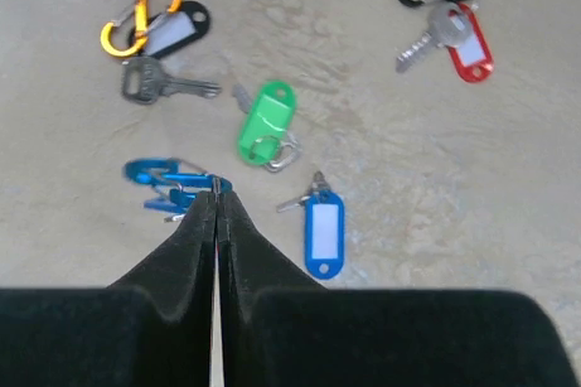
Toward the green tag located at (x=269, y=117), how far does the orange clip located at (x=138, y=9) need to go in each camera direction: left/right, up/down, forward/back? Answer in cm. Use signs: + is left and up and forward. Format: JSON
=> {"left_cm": -7.1, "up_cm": -5.8, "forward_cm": 0.7}
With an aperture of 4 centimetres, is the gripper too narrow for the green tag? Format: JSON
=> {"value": false}
